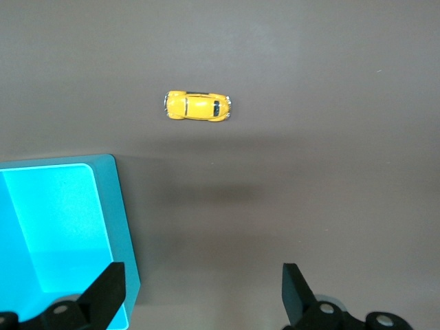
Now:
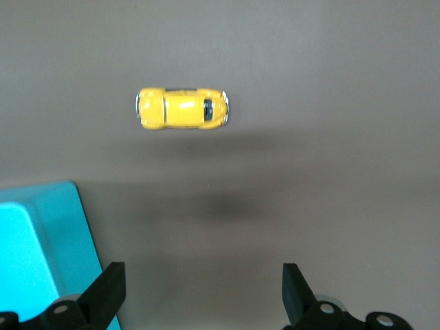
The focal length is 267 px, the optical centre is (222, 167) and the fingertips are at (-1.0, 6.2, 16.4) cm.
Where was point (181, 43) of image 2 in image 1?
[199, 60]
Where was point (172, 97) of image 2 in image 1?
[191, 98]
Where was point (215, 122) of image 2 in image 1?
[220, 117]
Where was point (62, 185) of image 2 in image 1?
[105, 157]
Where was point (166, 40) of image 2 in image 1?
[189, 57]
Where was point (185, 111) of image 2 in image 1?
[200, 108]
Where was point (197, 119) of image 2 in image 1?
[208, 114]
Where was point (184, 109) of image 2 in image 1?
[199, 107]
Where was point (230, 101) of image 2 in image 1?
[232, 103]
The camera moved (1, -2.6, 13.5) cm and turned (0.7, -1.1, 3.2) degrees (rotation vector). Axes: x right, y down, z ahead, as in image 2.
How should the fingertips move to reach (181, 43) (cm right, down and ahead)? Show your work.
Match in image 1: (199, 60)
Lens distortion: small
Without the rotation = (199, 60) rotated by (-0.7, 1.1, -3.2) degrees = (198, 65)
Parallax in y = 65 - 43 = 22 px
Pixels from centre = 65 - 167 = -102 px
Depth = (focal length * move down - pixels from centre * move ahead) / parallax = (267 * (-2.6) - (-102) * 13.5) / 22 = (-694.2 - (-1377)) / 22 = 682.8 / 22 = 31.0 cm
Right of the camera = (x - centre x) * depth / focal length = (181 - 222) * 31.0 / 267 = -4.8 cm
Down from the camera = (y - centre y) * depth / focal length = (43 - 167) * 31.0 / 267 = -14.4 cm
Offset = (right, down, depth) - fingertips = (-4.8, -14.4, 31.0) - (-1.0, 6.2, 16.4) = (-3.8, -20.6, 14.6) cm
Would the fingertips close on that exact spot? no
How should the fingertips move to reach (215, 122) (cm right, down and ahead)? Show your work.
Match in image 1: (220, 117)
Lens distortion: small
Without the rotation = (220, 117) rotated by (-0.7, 1.1, -3.2) degrees = (222, 120)
Parallax in x = 222 - 215 = 7 px, too small to triangulate
Estimated depth: about 31.5 cm
Right of the camera = (x - centre x) * depth / focal length = (215 - 222) * 31.5 / 267 = -0.8 cm
Down from the camera = (y - centre y) * depth / focal length = (122 - 167) * 31.5 / 267 = -5.3 cm
Offset = (right, down, depth) - fingertips = (-0.8, -5.3, 31.5) - (-1.0, 6.2, 16.4) = (0.2, -11.5, 15.1) cm
Would the fingertips close on that exact spot? no
